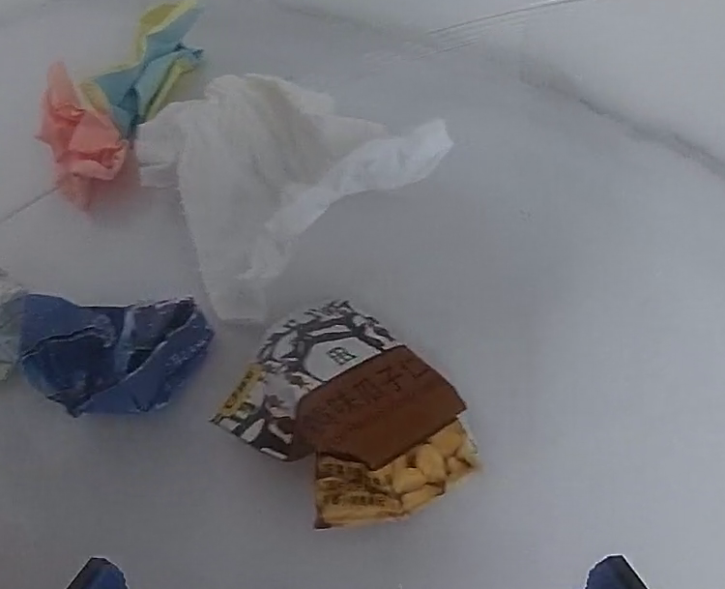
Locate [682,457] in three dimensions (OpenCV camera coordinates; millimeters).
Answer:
(87, 40, 139)

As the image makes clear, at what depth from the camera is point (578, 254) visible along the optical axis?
0.17m

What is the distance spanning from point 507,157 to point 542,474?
0.10m

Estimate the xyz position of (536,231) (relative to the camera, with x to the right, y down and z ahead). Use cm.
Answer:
(5.2, -2.0, 17.6)

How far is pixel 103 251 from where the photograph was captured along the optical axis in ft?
0.66

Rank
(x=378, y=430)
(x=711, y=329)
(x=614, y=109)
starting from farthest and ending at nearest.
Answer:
(x=614, y=109)
(x=711, y=329)
(x=378, y=430)

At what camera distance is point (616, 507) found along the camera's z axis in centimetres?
13.7

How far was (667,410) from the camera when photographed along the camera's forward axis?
146 mm

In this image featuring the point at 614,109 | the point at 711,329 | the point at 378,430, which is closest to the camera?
the point at 378,430

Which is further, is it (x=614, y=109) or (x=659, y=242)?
(x=614, y=109)

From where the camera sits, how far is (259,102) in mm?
181

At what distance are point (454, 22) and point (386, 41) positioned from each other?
0.03 meters

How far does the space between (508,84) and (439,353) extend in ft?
0.35

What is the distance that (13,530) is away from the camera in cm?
15.9

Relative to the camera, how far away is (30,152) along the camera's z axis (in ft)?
0.78

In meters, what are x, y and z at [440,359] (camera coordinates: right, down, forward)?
(0.021, 0.018, 0.162)

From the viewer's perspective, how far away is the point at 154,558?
149 millimetres

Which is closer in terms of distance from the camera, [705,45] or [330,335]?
[330,335]

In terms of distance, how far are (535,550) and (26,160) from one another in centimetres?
25.5

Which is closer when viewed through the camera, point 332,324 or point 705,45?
point 332,324

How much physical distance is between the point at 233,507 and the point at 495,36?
19.6cm

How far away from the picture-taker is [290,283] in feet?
0.59

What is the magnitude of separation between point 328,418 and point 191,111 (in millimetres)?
112
